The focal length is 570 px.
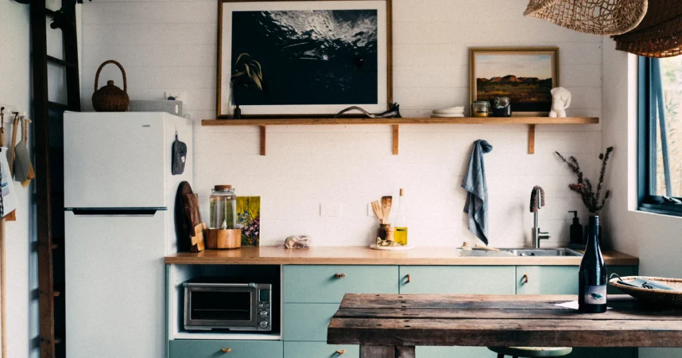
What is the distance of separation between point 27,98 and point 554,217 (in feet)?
11.1

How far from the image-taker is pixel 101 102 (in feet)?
11.3

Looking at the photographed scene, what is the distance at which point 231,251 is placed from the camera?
358 cm

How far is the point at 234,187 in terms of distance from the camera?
389 cm

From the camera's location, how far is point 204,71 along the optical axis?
3896 millimetres

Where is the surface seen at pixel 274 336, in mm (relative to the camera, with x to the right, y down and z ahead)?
(-397, 934, 3365)

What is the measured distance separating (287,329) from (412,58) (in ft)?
6.39

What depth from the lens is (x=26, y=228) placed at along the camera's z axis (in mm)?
3324

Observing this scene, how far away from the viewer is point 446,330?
174 centimetres

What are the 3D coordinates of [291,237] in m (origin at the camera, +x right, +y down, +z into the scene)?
(-0.33, 0.39, 3.75)

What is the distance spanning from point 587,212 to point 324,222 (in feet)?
5.81

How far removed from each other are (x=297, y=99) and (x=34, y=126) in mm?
1609

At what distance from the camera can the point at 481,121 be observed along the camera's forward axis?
3574mm

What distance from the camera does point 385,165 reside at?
152 inches

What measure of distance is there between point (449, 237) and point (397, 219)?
376 millimetres

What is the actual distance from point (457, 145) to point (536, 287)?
1068 millimetres

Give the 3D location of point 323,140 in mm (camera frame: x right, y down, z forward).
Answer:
(-120, -266, 3873)

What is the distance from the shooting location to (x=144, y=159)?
3348 mm
